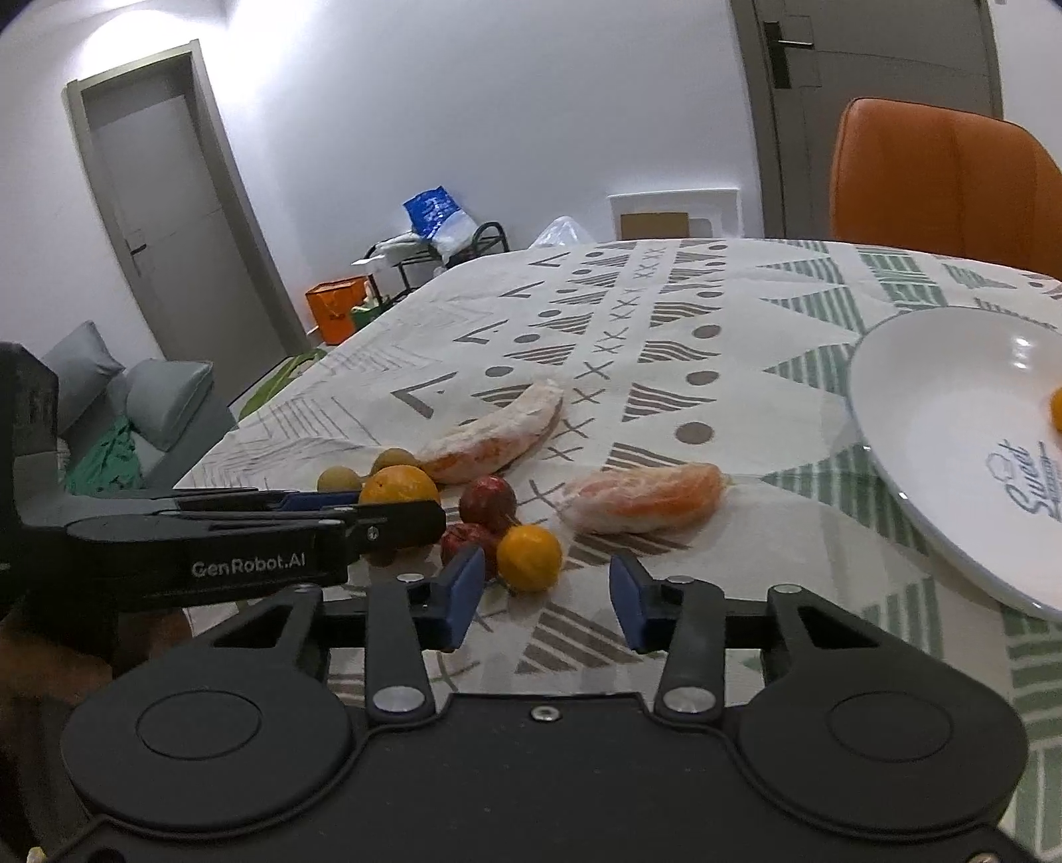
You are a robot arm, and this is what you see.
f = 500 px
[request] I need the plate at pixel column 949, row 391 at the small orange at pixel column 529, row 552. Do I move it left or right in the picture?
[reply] left
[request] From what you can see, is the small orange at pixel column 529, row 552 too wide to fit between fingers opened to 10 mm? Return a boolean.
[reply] true
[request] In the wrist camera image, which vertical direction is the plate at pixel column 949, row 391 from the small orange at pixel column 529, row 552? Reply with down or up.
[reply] up
